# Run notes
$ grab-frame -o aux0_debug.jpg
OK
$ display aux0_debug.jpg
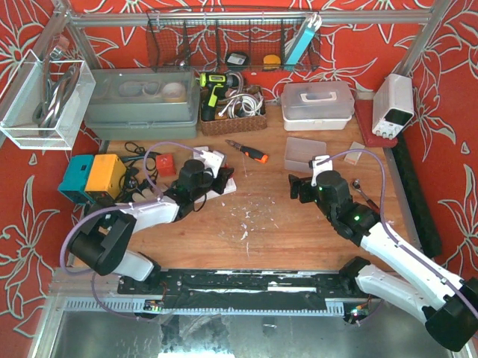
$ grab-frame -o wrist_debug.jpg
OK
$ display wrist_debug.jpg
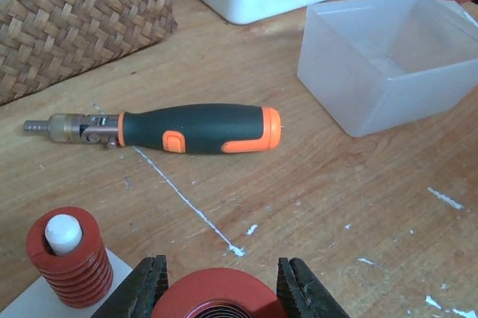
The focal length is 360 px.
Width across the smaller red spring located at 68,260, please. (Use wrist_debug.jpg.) Approximately 2.9 cm.
